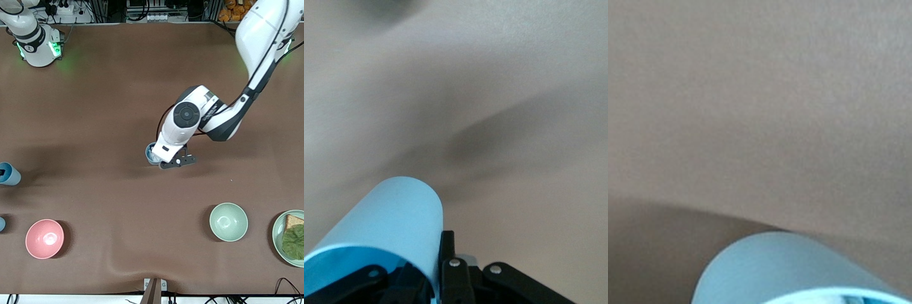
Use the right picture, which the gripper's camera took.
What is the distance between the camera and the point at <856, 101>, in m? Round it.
around 0.20 m
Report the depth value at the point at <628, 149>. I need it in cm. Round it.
around 19 cm
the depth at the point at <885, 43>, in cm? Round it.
around 20 cm
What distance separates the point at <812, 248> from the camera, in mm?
around 190 mm
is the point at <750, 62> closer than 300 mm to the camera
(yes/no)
yes
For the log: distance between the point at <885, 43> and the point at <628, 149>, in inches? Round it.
around 4 in
